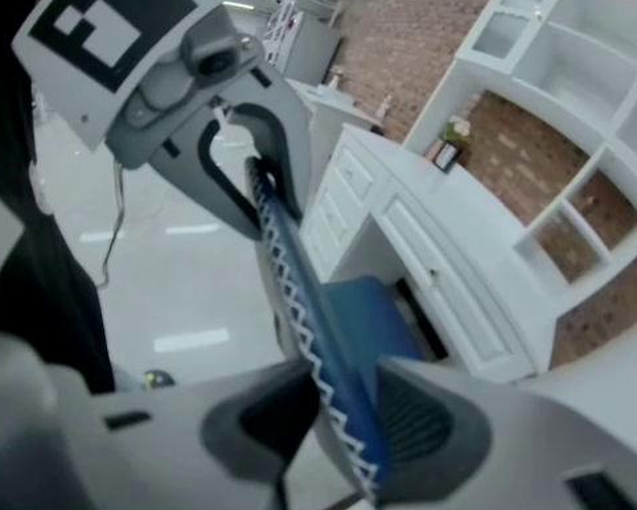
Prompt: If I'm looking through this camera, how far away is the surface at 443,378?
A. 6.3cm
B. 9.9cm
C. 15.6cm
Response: A.

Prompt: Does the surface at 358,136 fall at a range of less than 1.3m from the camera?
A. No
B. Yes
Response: B.

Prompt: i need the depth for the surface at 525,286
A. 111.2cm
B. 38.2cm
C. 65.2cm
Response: B.

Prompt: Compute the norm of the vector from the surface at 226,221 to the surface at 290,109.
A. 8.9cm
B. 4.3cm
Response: A.

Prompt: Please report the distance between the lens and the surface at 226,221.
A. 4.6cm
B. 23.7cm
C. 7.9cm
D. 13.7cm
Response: D.

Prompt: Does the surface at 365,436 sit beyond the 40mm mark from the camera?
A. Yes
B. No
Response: A.

